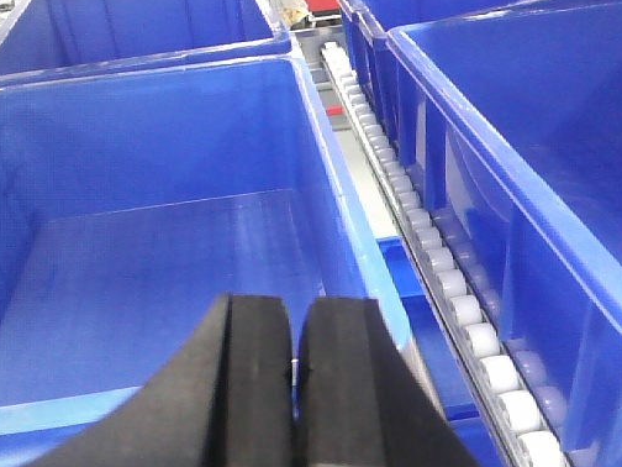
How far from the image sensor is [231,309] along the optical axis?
0.367 feet

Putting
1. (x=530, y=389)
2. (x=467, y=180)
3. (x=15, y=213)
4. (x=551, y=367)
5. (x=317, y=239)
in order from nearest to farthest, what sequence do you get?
(x=551, y=367) → (x=530, y=389) → (x=467, y=180) → (x=317, y=239) → (x=15, y=213)

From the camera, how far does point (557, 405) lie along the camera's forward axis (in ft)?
1.391

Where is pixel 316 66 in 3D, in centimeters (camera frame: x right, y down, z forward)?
(1.0, -31.8, 114.6)

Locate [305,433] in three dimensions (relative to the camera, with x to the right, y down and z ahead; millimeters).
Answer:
(-1, 27, 84)

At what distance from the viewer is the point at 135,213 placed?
0.671 meters

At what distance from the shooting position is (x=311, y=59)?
3.780 ft

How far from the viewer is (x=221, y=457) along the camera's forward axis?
8.1cm

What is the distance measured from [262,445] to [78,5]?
3.474 feet

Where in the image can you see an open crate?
[146,256]

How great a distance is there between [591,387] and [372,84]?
55.3 centimetres

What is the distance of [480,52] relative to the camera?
2.244 ft

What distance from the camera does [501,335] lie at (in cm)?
49.7

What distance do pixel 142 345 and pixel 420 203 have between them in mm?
344

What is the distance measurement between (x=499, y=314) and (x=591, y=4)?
381mm

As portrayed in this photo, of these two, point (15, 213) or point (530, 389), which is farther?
point (15, 213)

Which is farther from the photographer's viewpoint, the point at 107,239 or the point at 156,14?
the point at 156,14

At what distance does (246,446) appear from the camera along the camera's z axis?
84 millimetres
